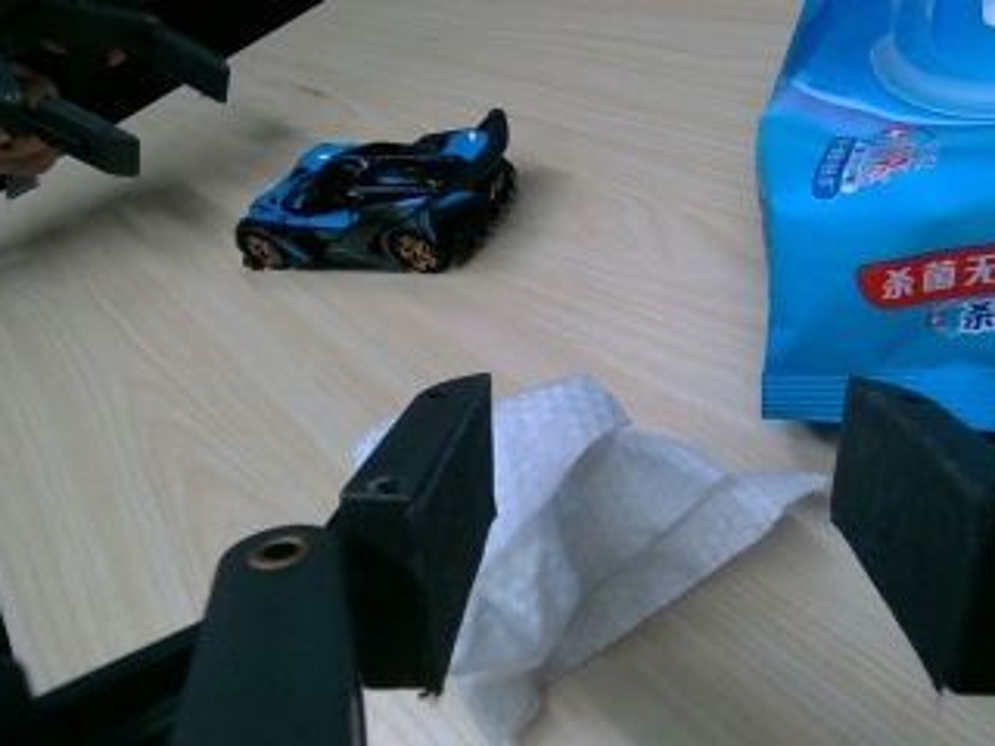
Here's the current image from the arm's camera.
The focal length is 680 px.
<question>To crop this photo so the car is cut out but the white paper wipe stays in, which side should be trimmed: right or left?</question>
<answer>Left.</answer>
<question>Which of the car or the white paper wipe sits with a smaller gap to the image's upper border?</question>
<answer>The car.</answer>
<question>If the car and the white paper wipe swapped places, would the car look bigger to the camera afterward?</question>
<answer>Yes.</answer>
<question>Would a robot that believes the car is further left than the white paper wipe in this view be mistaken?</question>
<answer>No.</answer>
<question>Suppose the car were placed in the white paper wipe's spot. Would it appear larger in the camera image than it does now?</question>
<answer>Yes.</answer>
